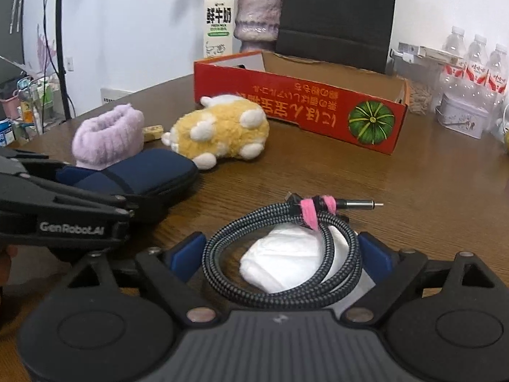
Question: From the green fruit at [372, 121], how far is the milk carton at [219, 1] (m)? Reply in plain English.
Answer: They're about 0.470 m apart.

Question: Would a ruler show the green fruit at [372, 121] as wider than 0.023 m?
Answer: yes

Question: For my depth test, please say which of the milk carton at [219, 1] and the pink strap at [308, 207] is the farther object. Reply in plain English.
Answer: The more distant is the milk carton.

Question: What's the distance to the green fruit at [372, 121] from the camera position (m)? Reply in plain English.
Answer: Its depth is about 0.319 m.

